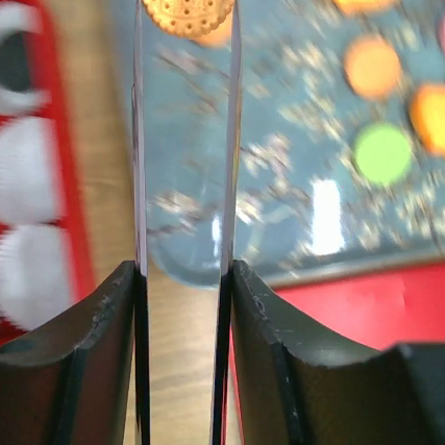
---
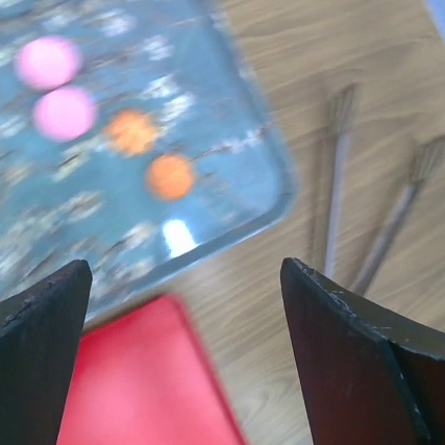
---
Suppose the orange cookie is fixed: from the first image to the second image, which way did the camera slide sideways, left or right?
right
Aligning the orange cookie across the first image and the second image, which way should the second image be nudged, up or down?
up
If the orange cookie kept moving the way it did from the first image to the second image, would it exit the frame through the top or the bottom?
the bottom
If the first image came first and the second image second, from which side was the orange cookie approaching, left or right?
right
